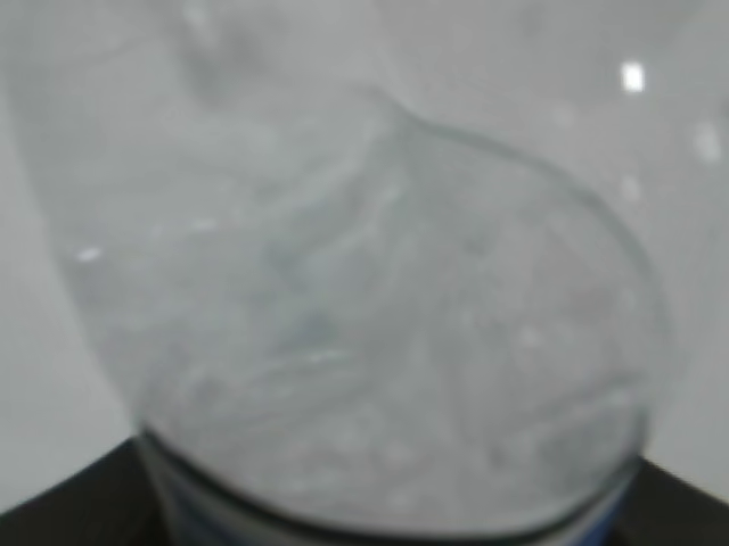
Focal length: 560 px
From where this photo was taken, how far away is the point at [63, 422], in millimetres? A rough figure will do. Tell me briefly. -> Depth: 339 millimeters.
From where this photo was taken, how far away is the point at [59, 321], in millimetres? A rough figure will do. Tell me briefly. -> Depth: 358 millimeters.
From where this photo was taken, how far away is the point at [21, 447], in millimetres? A rough figure will do. Tell me briefly. -> Depth: 314 millimeters.
From where this photo was taken, how far away is the point at [33, 404], in millimetres? A rough figure will do. Tell me briefly. -> Depth: 331 millimeters.
From where this photo was taken, how far away is the point at [1, 463], in millimetres? A rough figure will do. Tell me briefly. -> Depth: 302 millimeters.
From where this photo was taken, how far away is the point at [68, 381], in millimetres? A rough figure will do. Tell me briefly. -> Depth: 352 millimeters.
What is the Euclidean distance between the point at [21, 447] and the point at [37, 396], in millimetres? A rough figure will do. Tell me briefly. -> The distance is about 32 millimeters.
How far into the scene is the point at [37, 396], counting from the camera, in millimetres? A rough figure will do. Tell me briefly. -> Looks like 335 millimeters.
